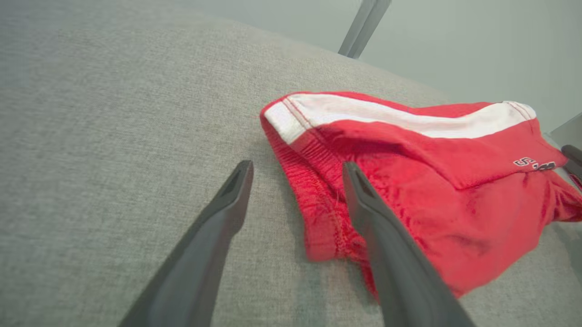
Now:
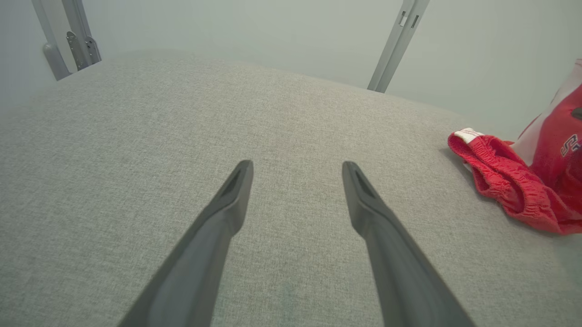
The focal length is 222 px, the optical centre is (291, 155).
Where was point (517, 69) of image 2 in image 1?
[509, 40]
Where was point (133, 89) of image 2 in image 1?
out of view
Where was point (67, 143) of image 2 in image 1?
out of view
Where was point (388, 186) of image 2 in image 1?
hidden
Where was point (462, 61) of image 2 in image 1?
[453, 24]
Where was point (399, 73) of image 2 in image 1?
[380, 32]
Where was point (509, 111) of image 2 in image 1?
[489, 87]
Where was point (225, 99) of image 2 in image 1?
[63, 84]
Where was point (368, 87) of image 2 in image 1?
[341, 48]
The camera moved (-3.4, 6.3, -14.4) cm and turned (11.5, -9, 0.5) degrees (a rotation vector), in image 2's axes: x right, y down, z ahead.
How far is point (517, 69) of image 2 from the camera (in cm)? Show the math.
Match in image 1: (509, 40)
Lens distortion: too large to triangulate
Depth by eye ≈ 68.8 cm
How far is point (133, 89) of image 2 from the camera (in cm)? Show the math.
Match in image 1: out of view, so can't triangulate
Depth by eye ≈ 29.5 cm
